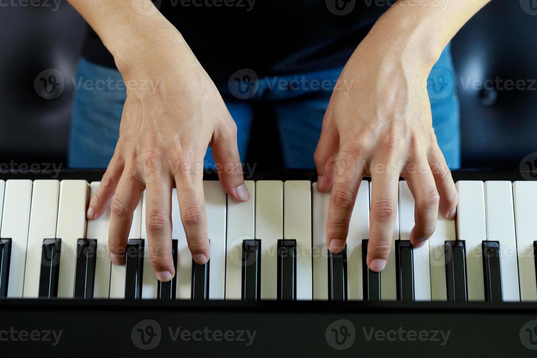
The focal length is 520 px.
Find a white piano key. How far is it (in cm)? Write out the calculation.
Pixel: (503, 233)
Opposite edges: (495, 181), (513, 300)
Apparent size = √((513 - 495)² + (300 - 181)²) = 120 px
Actual size ≈ 10.2 cm
Distance from the camera = focal length × actual size / apparent size = 520 × 10.2 / 120 = 44.2 cm
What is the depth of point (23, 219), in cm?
44.2
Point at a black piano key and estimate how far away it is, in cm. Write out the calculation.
Pixel: (49, 267)
Opposite edges: (47, 297), (52, 239)
Apparent size = √((52 - 47)² + (297 - 239)²) = 58 px
Actual size ≈ 4.9 cm
Distance from the camera = focal length × actual size / apparent size = 520 × 4.9 / 58 = 43.9 cm
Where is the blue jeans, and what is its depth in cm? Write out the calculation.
Pixel: (275, 91)
Opposite edges: (73, 118), (457, 107)
Apparent size = √((457 - 73)² + (118 - 107)²) = 384 px
Actual size ≈ 43.2 cm
Distance from the camera = focal length × actual size / apparent size = 520 × 43.2 / 384 = 58.5 cm
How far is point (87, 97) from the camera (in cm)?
57.7
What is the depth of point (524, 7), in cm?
60.5
